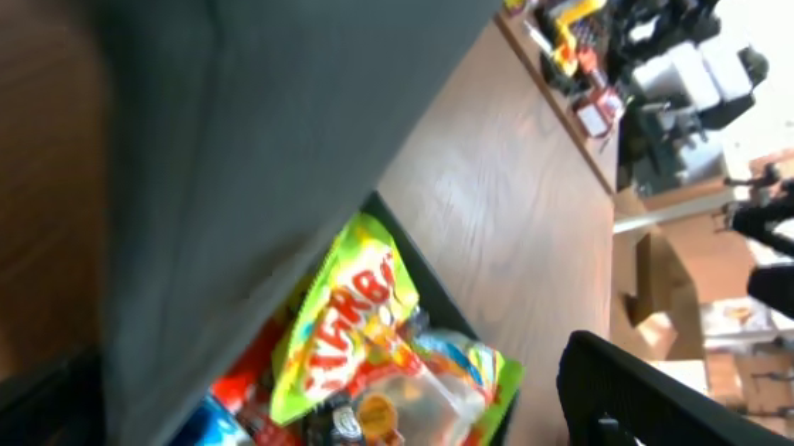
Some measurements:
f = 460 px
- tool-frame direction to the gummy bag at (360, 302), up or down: Down.
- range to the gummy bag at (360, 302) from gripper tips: 0.15 m.
